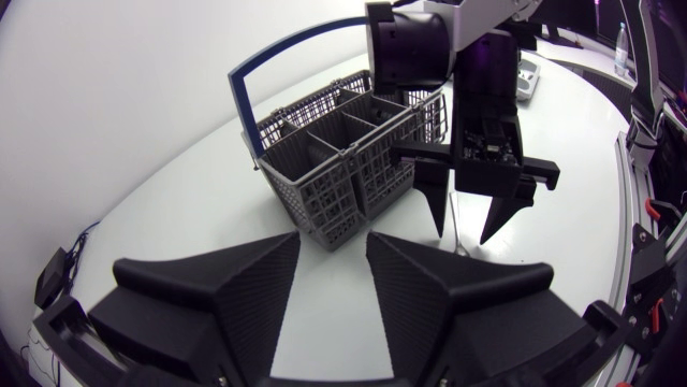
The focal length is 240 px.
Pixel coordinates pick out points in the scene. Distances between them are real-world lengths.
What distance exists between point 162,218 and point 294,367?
1.270ft

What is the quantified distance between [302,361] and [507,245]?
9.87 inches

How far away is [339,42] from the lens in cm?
79.1

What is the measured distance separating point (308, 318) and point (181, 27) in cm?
68.7

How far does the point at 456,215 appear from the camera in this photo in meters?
0.267

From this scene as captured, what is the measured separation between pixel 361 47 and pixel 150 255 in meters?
0.945

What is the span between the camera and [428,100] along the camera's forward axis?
25.3 cm

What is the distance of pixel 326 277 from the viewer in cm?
25.1

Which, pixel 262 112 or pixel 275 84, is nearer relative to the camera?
pixel 262 112

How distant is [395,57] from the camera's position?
142mm

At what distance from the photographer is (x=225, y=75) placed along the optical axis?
23.69 inches

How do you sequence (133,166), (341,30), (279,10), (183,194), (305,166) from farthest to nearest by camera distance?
(341,30) → (279,10) → (133,166) → (183,194) → (305,166)

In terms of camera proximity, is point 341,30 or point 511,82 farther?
point 341,30

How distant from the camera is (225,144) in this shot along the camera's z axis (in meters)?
0.545

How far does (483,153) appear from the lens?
13.2 centimetres

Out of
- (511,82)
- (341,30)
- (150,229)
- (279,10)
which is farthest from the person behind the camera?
(341,30)

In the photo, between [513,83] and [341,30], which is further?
[341,30]

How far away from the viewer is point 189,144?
611 millimetres

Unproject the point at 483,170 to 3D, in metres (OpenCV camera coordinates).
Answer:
(0.089, -0.003, 0.125)

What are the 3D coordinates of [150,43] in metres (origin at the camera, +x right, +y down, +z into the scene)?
(-0.462, -0.334, 0.418)

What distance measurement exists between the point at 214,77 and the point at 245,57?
0.357ft

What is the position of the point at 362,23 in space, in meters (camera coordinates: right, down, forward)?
(0.032, -0.171, 0.233)

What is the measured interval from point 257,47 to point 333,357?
73.7 centimetres
